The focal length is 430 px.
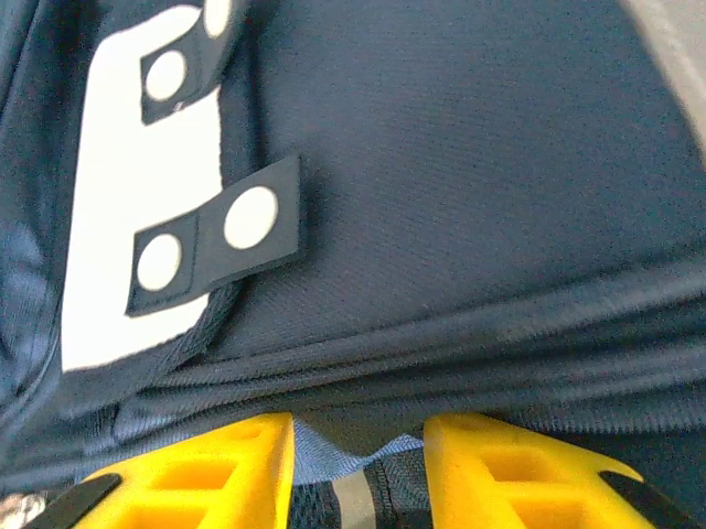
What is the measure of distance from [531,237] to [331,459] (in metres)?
0.067

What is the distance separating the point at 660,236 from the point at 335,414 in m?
0.072

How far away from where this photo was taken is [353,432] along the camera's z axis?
0.315 ft

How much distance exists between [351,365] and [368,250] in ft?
0.079

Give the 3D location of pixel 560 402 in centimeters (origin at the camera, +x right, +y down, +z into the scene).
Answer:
(3.8, 2.6, 7.9)

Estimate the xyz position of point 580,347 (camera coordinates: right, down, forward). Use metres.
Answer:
(0.039, 0.015, 0.074)

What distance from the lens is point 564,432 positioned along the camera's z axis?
8.2cm

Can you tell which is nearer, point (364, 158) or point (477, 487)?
point (477, 487)

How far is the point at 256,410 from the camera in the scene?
0.101 metres

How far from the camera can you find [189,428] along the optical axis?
0.348ft

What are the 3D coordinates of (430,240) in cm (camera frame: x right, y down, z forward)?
(1.5, -0.5, 8.5)

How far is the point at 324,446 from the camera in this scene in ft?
0.332

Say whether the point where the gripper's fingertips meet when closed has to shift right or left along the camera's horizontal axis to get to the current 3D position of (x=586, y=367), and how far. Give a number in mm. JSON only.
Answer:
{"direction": "right", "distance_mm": 39}

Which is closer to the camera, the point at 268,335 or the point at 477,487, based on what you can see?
the point at 477,487

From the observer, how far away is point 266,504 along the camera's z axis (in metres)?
0.070

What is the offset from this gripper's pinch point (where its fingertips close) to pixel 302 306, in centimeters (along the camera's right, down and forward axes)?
(-1.3, -2.6, 0.3)

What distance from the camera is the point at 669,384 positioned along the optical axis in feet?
0.228

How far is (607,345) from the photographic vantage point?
0.073 meters

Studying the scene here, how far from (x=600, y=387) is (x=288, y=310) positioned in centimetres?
6.4

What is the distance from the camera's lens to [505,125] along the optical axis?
8.3 cm

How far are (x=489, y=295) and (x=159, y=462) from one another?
0.062 meters

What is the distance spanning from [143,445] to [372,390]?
0.206 ft

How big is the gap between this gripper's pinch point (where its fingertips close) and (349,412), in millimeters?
4

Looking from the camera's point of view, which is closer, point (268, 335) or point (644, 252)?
point (644, 252)
